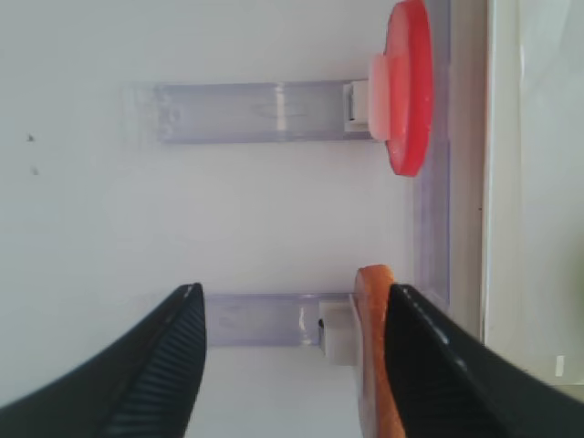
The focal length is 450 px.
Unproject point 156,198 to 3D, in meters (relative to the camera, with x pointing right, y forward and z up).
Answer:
(-0.083, 0.272, 0.000)

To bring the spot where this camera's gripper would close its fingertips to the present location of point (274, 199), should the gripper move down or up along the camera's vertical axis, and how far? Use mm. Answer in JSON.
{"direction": "up", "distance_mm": 28}

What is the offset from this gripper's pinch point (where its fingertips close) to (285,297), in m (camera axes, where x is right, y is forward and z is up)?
(-0.006, 0.156, -0.033)

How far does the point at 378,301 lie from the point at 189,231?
13.0cm

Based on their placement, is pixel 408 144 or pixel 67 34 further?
pixel 67 34

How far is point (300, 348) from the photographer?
0.924ft

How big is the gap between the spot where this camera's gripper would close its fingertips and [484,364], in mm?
54

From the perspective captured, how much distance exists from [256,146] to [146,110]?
6.8cm

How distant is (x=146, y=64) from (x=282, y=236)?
0.129m

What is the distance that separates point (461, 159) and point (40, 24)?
0.255m

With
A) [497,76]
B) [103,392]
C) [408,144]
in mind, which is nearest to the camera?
[103,392]

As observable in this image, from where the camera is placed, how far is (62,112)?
0.267 meters

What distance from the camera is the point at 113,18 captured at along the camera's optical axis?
258mm

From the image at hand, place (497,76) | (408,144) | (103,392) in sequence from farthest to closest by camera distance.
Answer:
(497,76), (408,144), (103,392)

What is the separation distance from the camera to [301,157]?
0.872ft

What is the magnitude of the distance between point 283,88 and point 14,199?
0.583ft

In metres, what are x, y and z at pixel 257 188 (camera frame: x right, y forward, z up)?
(-0.021, 0.269, 0.007)

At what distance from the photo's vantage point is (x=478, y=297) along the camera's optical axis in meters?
0.270

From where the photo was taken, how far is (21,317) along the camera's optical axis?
0.940 feet

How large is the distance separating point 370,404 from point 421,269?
0.331ft

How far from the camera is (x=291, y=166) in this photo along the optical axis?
267 millimetres

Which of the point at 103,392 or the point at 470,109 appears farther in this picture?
the point at 470,109

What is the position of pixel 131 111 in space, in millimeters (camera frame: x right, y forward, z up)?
(-95, 265, 52)

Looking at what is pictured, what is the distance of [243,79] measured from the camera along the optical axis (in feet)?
0.855

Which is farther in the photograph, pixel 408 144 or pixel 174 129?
pixel 174 129

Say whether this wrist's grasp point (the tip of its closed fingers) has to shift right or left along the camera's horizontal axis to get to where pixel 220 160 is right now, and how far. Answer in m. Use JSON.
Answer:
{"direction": "left", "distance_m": 0.045}

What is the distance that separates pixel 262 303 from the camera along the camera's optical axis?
0.278 m
